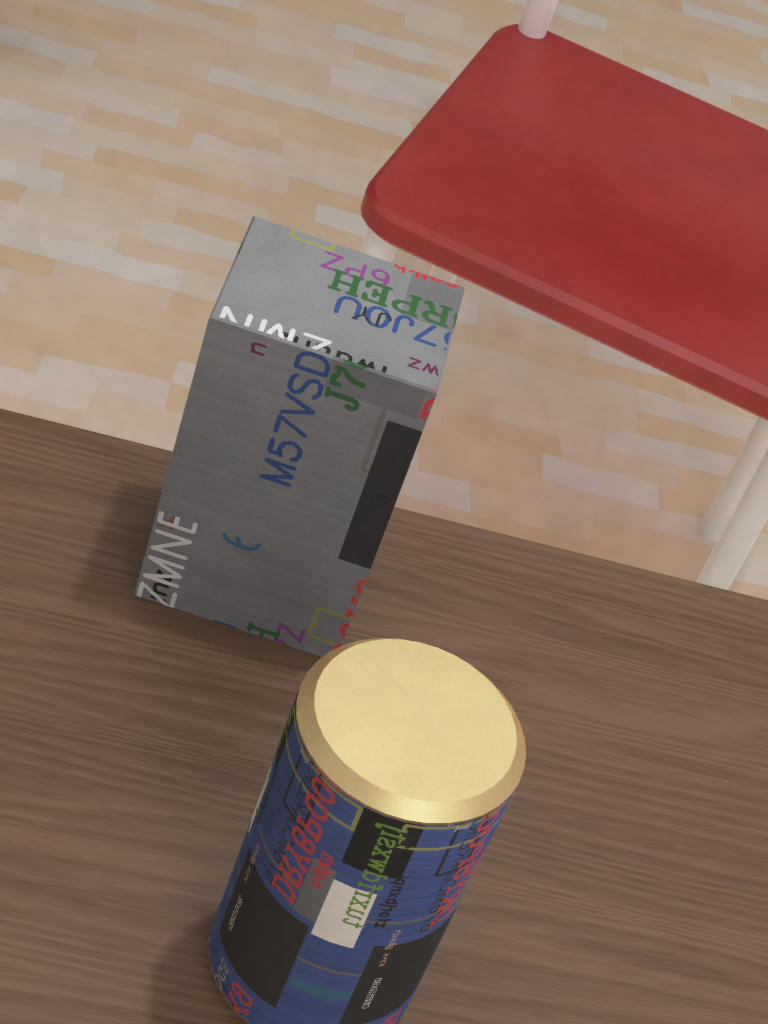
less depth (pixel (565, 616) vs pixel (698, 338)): Pixel (565, 616)
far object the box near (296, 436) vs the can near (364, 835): The box
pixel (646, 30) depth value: 119.9 in
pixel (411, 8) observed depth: 113.9 in
